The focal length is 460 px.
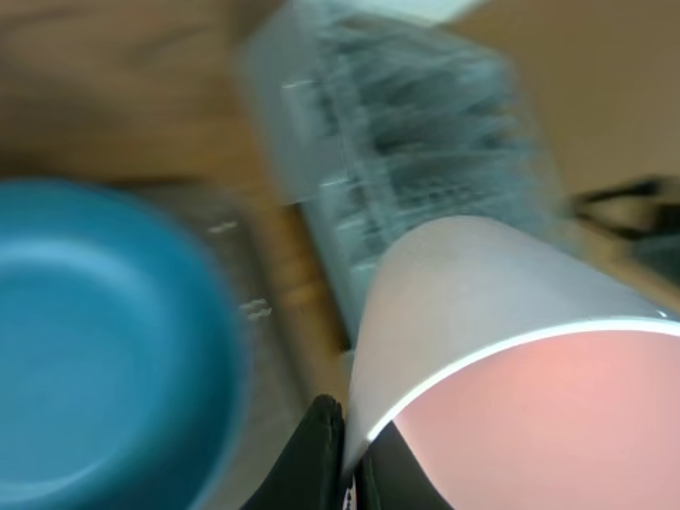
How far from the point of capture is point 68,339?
278mm

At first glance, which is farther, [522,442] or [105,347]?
[105,347]

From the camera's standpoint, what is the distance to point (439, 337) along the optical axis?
81mm

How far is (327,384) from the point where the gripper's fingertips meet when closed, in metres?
0.337

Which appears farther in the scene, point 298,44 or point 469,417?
point 298,44

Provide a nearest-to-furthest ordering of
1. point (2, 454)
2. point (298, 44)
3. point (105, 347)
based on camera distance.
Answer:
point (2, 454) → point (105, 347) → point (298, 44)

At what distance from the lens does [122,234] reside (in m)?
0.289

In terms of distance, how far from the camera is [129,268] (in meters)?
0.303

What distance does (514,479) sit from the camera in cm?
13.5

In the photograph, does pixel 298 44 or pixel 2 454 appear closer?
pixel 2 454

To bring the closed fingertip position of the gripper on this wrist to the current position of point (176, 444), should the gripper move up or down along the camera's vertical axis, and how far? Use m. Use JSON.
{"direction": "down", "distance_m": 0.083}

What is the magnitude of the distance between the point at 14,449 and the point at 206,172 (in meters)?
0.235

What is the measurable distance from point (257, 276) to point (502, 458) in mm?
287

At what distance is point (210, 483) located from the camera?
260 mm

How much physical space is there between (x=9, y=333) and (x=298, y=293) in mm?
226

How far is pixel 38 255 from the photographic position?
0.278 m

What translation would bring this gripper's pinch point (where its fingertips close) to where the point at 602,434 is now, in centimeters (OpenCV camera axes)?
(7.5, 1.7, 3.3)

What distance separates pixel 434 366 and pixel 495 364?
0.263ft

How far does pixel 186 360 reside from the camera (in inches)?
12.11

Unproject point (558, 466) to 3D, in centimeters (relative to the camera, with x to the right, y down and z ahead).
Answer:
(6.4, 6.1, 13.2)

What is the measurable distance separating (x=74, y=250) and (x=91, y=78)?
0.448 feet

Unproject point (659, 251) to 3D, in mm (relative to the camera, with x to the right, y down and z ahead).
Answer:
(206, -2, 292)

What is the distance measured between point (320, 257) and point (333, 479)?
378mm

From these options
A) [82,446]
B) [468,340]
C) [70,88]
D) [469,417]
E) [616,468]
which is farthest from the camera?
[70,88]

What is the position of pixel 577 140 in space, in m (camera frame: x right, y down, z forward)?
(0.397, -0.191, 0.763)

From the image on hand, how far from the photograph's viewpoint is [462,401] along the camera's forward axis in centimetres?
14.5

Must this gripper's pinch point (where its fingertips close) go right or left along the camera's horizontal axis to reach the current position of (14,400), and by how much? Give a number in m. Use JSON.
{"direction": "left", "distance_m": 0.177}
